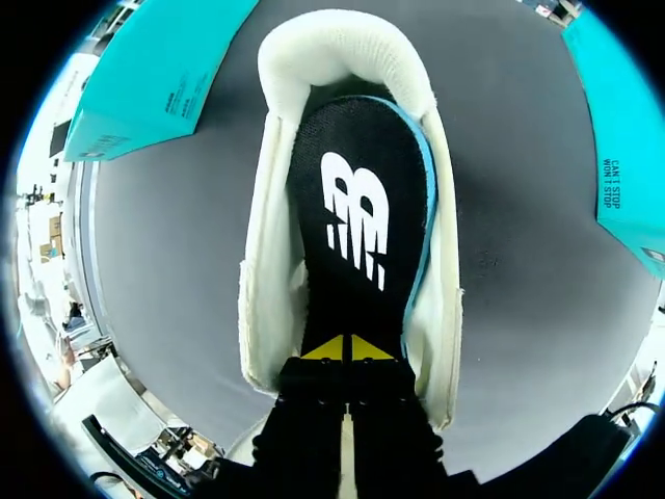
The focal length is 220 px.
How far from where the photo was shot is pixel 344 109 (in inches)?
2.37

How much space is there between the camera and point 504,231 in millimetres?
136

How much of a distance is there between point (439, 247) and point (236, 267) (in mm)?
173

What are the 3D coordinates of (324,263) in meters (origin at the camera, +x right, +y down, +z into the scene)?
(-0.012, 0.004, 0.107)

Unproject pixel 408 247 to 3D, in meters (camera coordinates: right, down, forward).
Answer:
(0.021, -0.003, 0.076)

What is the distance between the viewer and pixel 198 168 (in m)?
0.167

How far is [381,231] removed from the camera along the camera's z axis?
79mm

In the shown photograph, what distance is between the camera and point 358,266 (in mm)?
96

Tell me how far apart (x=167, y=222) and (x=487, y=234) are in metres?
0.318

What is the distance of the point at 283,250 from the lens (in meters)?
0.095

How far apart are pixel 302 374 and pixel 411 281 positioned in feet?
0.179

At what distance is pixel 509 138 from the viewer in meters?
0.119

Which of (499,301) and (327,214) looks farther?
(499,301)

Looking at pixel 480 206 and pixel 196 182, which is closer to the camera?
pixel 480 206

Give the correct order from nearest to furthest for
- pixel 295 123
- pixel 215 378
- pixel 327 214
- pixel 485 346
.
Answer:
pixel 295 123
pixel 327 214
pixel 485 346
pixel 215 378

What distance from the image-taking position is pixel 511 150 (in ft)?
0.398

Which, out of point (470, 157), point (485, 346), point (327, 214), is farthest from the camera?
point (485, 346)

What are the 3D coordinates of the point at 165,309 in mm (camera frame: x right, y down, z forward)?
(-257, 75, 219)

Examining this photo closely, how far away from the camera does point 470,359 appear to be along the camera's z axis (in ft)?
0.529

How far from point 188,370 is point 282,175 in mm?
355

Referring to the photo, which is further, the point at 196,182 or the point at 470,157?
the point at 196,182

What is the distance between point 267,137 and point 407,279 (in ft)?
0.248

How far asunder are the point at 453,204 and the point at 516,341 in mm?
183
